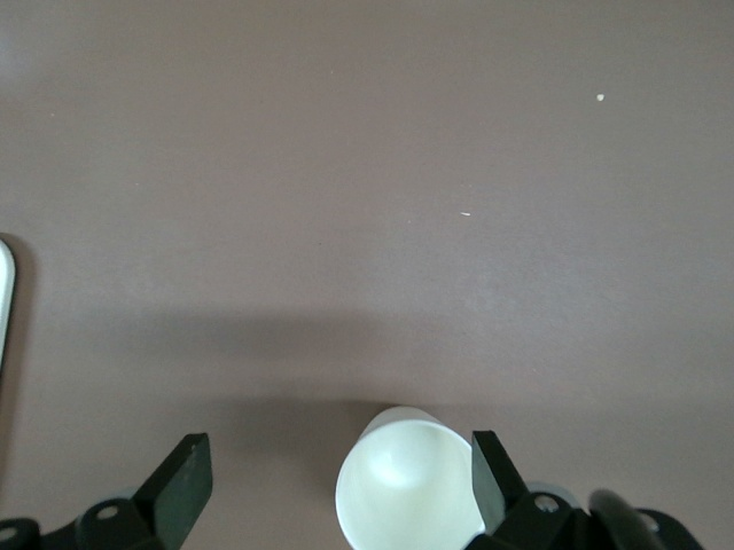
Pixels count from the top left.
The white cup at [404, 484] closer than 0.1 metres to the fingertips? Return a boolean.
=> False
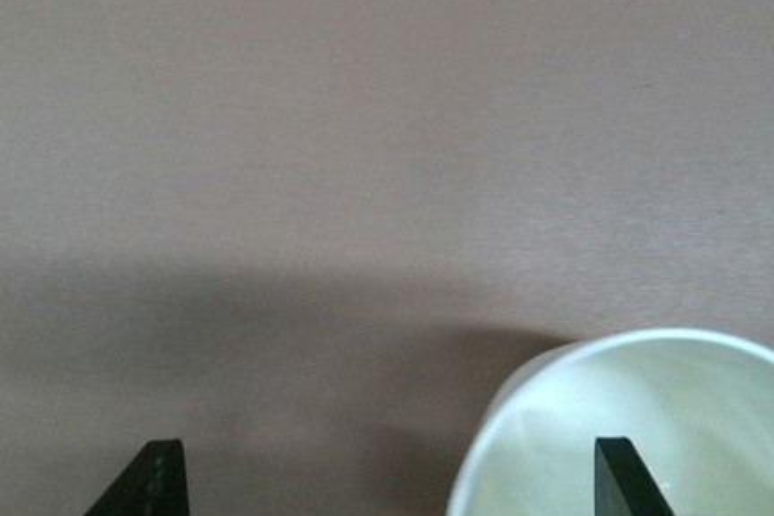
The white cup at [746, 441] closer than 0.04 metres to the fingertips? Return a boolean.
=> False
